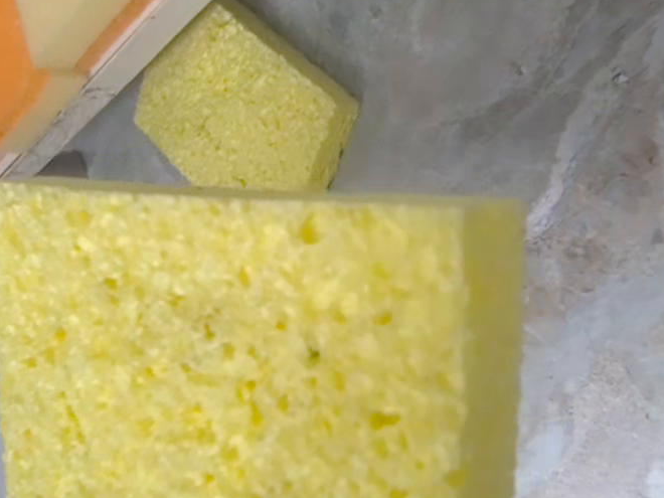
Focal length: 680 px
[request] Which is at a greater distance from the camera, pixel (655, 199) or pixel (133, 394)? Tell me briefly.
[reply] Pixel (655, 199), by depth.
[request] Let me know the depth of pixel (284, 359). Answer in centimeters. Answer in a sentence.
[reply] Its depth is about 9.7 cm.
[request] I'd like the distance from the camera to pixel (118, 45). Answer in centimeters. Tell me briefly.
[reply] Depth: 26.4 cm.
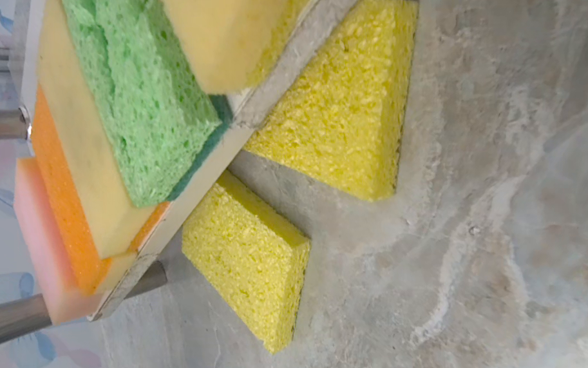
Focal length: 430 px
[request] Which is at a greater distance from the camera, pixel (46, 248) or pixel (444, 9)? Tell me briefly.
[reply] Pixel (46, 248), by depth.
[request] Let me know the depth of pixel (238, 44). Answer in centimeters. Answer in a sentence.
[reply] Its depth is about 13.3 cm.
[request] I'd like the distance from the camera to pixel (181, 336). Answer in centimeters. Tell me briefly.
[reply] Depth: 42.4 cm.
